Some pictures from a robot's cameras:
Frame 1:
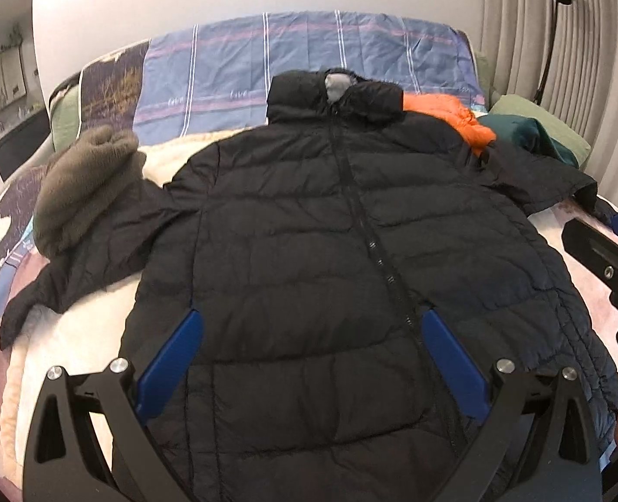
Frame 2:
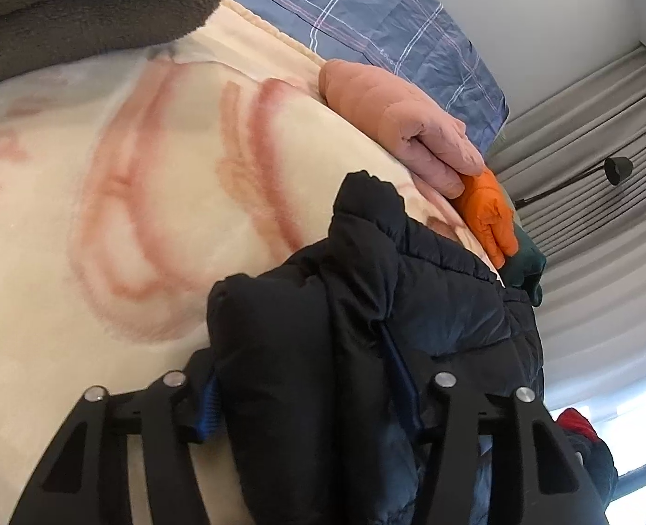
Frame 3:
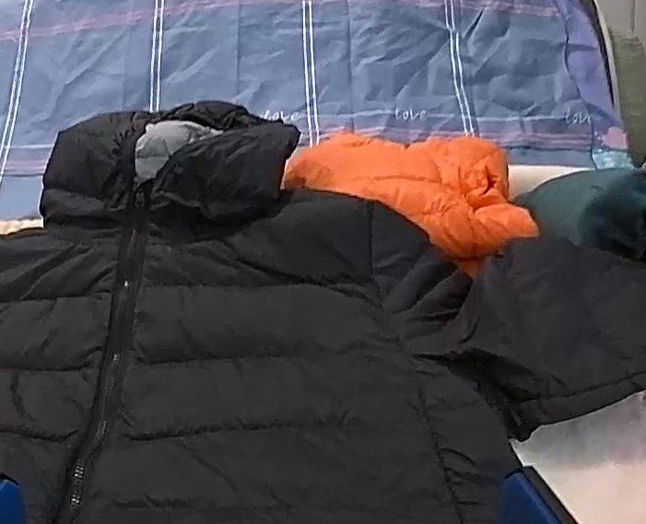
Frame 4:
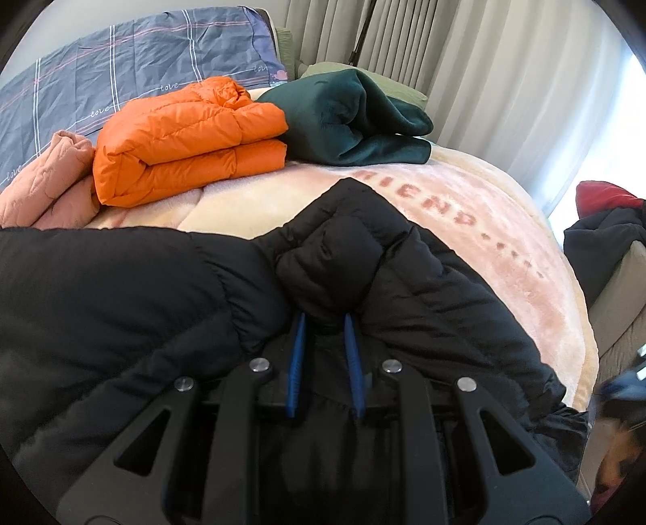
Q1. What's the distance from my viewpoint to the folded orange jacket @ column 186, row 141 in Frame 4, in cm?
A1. 18.6 cm

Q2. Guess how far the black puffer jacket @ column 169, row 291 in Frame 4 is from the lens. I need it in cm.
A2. 8.1 cm

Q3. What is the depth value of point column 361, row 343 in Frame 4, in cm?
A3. 9.4 cm

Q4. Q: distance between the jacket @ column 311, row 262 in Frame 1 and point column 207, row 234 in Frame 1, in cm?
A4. 11.9 cm

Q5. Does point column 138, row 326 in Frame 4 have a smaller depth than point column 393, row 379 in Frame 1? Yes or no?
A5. Yes

